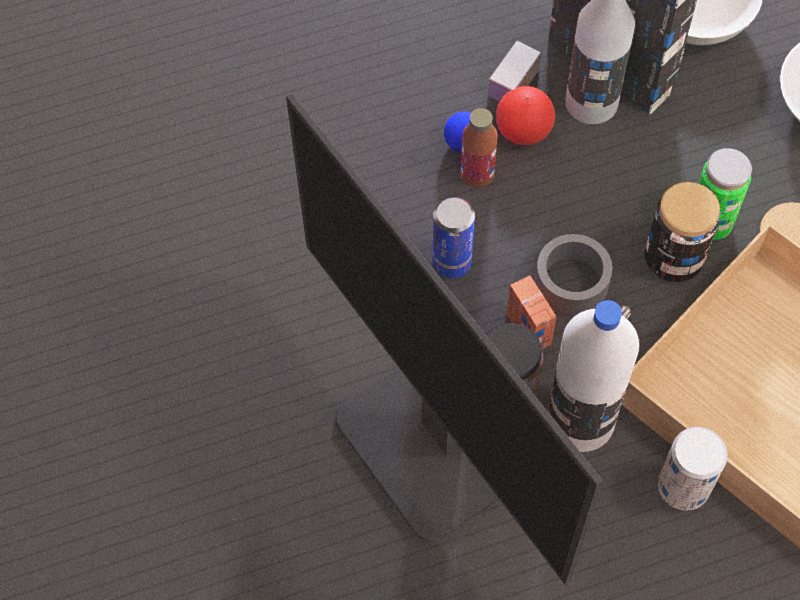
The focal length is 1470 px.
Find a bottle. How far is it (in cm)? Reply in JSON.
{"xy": [593, 374], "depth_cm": 167.6}
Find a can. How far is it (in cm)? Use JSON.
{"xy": [692, 468], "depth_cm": 174.4}
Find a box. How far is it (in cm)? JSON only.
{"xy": [531, 310], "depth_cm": 188.1}
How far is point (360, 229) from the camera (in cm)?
160.5
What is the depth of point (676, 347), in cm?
194.7
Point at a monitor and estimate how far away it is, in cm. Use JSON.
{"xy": [441, 374], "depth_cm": 163.9}
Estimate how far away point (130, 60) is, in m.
2.171
